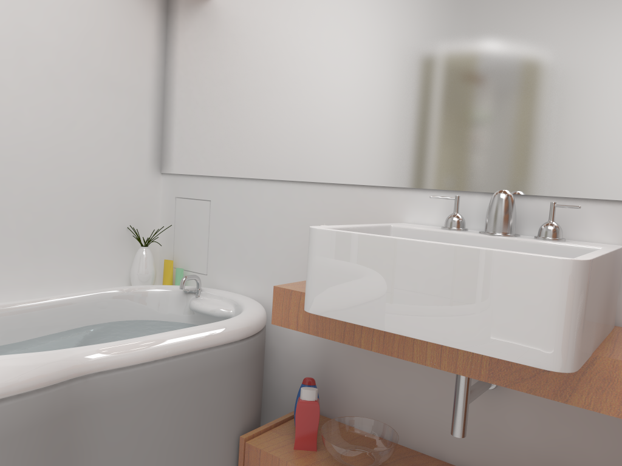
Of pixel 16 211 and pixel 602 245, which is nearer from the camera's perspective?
pixel 602 245

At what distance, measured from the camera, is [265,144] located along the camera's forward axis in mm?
2154

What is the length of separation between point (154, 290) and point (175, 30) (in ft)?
3.88

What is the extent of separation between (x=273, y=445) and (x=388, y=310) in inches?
31.9

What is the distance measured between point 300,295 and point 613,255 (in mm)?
832

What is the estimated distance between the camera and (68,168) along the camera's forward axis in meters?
2.19

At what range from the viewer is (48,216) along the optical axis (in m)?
2.14

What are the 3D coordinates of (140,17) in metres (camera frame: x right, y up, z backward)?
(-0.75, 0.95, -2.38)

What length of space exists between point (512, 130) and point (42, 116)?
1.71 m

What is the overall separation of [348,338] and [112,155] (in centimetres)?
141

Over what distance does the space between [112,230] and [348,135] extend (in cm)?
116

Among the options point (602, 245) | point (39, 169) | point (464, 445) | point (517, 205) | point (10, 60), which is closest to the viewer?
point (602, 245)

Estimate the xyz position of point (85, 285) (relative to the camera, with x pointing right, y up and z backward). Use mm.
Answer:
(-962, -225, -2303)

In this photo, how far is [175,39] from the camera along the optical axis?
2.46 metres

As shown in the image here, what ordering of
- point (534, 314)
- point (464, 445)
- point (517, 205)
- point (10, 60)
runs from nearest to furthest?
point (534, 314)
point (517, 205)
point (464, 445)
point (10, 60)

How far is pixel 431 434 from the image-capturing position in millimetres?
1771

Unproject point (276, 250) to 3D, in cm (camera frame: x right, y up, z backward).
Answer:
(-14, -7, -215)

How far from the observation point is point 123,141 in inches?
93.5

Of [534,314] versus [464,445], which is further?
[464,445]

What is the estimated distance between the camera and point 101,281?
2359 millimetres

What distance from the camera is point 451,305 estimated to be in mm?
1140

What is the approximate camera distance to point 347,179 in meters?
1.92

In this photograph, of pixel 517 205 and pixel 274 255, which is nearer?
pixel 517 205
